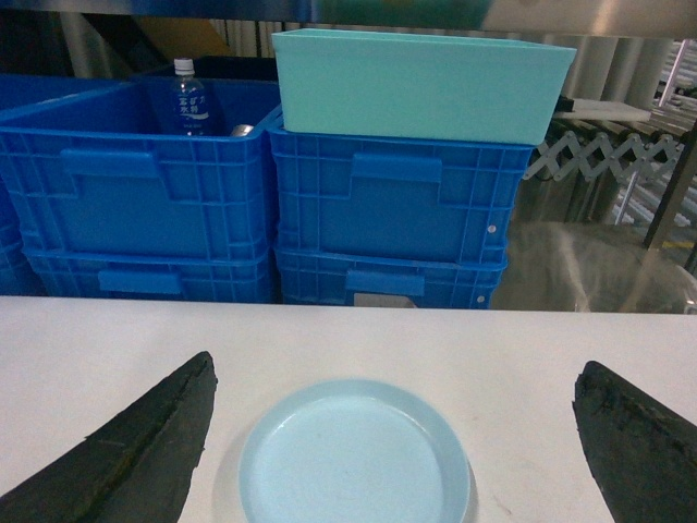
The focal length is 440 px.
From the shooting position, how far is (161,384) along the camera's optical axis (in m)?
0.08

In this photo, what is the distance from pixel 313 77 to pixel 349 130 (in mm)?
67

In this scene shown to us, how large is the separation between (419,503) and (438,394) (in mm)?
124

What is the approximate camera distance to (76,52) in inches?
46.00

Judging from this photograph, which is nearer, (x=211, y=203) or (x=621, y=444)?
(x=621, y=444)

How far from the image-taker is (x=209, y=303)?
56.4 centimetres

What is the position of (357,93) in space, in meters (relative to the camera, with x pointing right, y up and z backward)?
(0.005, 0.192, -0.471)

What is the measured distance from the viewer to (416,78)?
461mm

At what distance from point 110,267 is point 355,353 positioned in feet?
1.10

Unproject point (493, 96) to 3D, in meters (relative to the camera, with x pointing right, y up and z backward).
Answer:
(0.151, 0.188, -0.467)

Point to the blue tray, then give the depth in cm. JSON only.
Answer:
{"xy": [354, 459], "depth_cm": 37.2}

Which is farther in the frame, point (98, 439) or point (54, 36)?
point (54, 36)

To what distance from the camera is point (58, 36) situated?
108.6 centimetres

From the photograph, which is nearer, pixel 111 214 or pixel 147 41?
pixel 111 214

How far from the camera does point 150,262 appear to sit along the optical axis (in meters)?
0.55

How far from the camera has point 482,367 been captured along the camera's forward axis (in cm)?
48.3

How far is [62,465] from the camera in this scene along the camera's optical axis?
6.6cm

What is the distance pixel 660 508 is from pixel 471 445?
33.9 centimetres
